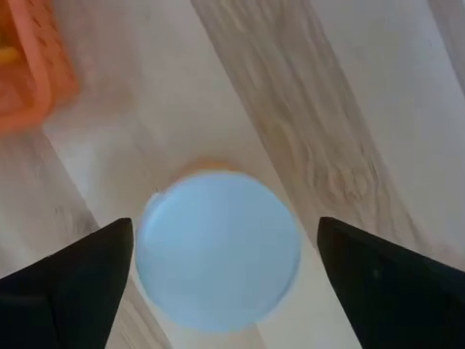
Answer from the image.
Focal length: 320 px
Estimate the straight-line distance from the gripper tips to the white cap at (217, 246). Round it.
About 3 centimeters.
